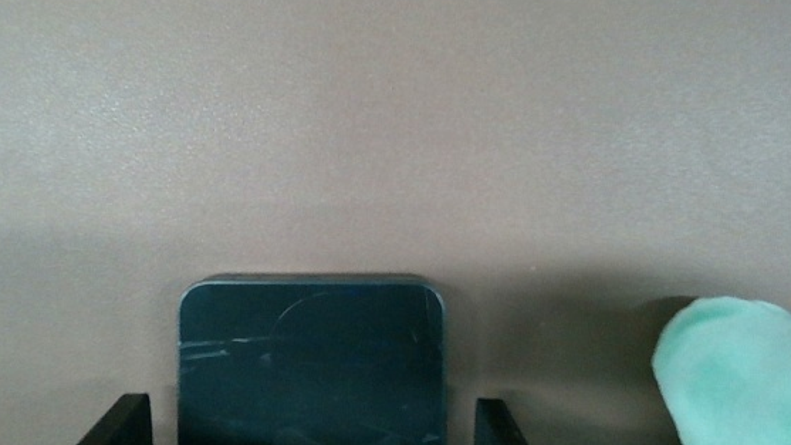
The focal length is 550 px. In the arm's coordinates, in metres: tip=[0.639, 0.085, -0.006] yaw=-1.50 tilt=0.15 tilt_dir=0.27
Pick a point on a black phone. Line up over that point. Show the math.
Black phone: pixel (310, 410)
Spot straight below the gripper: (318, 411)
Gap right in the image ≈ -0.001 m
Gap up in the image ≈ 0.005 m
Image right, in the arm's axes = (cos(yaw), sin(yaw)) = (cos(-1.50), sin(-1.50)) = (0.071, -0.997)
Image up, in the arm's axes = (-sin(yaw), cos(yaw)) = (0.997, 0.071)
Move = gap right × image right + gap up × image up = -0.001 × (0.071, -0.997) + 0.005 × (0.997, 0.071) = (0.005, 0.001) m
New position = tip + move = (0.639, 0.085) + (0.005, 0.001) = (0.644, 0.086) m
Distance to move = √(0.005² + 0.001²) = 0.005 m
Lined up before the move (within 0.02 m)? 0.005 < 0.02, so yes
